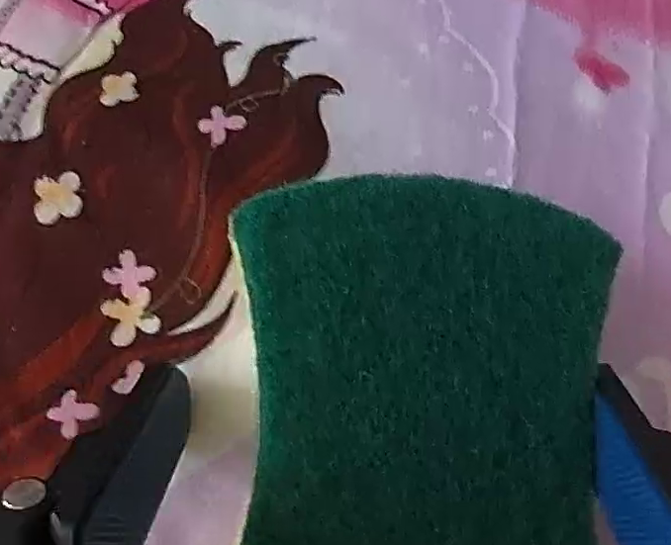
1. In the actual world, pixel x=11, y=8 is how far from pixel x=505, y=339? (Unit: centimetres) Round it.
~15 cm
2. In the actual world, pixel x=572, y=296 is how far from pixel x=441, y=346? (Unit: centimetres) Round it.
~3 cm
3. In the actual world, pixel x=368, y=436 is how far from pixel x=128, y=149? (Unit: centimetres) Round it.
~9 cm
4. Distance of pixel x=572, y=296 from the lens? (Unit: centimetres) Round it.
~11 cm
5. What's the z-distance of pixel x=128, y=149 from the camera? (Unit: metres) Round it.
~0.14 m
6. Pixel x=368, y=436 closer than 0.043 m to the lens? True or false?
False
